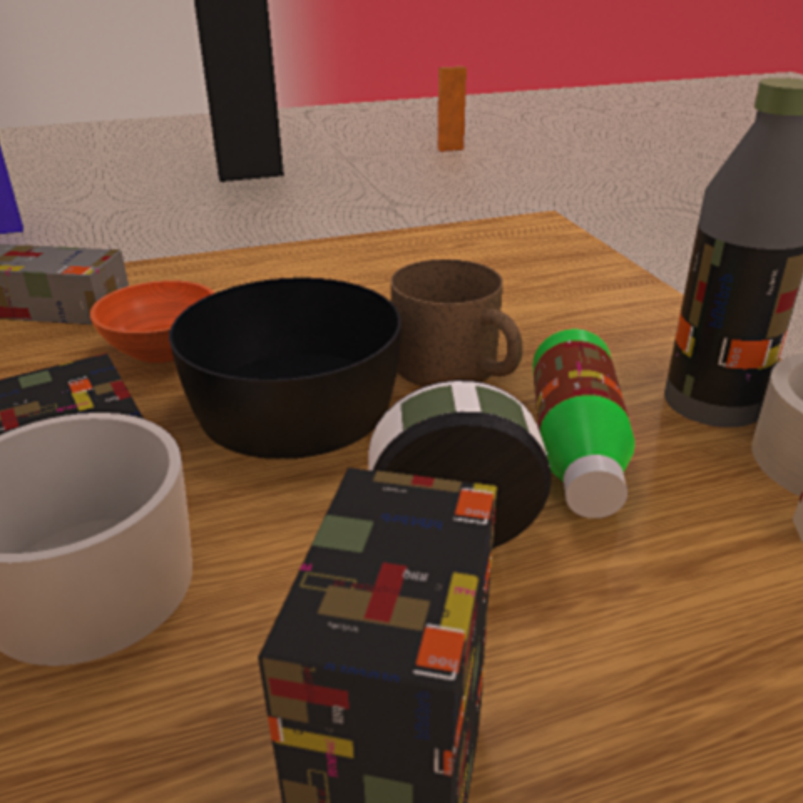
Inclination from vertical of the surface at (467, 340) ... 1 deg
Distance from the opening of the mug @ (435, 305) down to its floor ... 2.4 inches
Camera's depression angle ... 32 deg
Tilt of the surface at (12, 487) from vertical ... 4 deg
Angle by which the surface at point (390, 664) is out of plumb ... 90 deg
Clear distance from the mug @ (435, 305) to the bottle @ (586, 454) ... 0.3 inches
